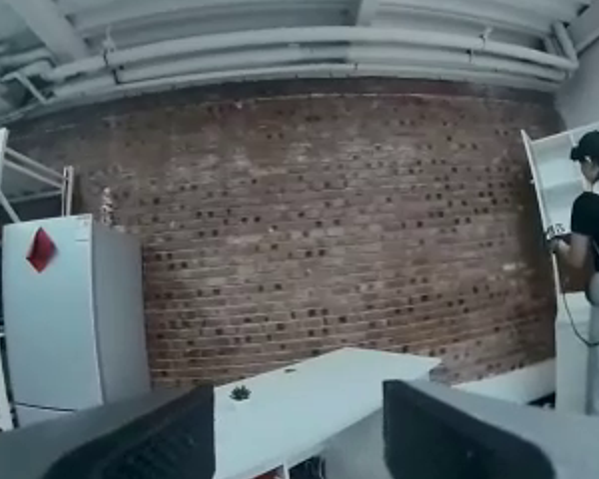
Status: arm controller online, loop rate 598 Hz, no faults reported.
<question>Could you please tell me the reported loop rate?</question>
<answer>598 Hz</answer>
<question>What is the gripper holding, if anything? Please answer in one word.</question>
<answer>Nothing</answer>
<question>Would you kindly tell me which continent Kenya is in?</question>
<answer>Africa</answer>
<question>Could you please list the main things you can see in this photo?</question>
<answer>Fridge, brick wall, white table, small plant, pipes, shelf, person</answer>
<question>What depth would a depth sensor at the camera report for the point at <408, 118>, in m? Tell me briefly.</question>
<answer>Maybe 1.83 m.</answer>
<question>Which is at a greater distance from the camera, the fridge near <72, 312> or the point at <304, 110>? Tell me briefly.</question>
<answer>I'd go with the point at <304, 110>.</answer>
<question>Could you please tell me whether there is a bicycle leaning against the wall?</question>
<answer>No, there isn't.</answer>
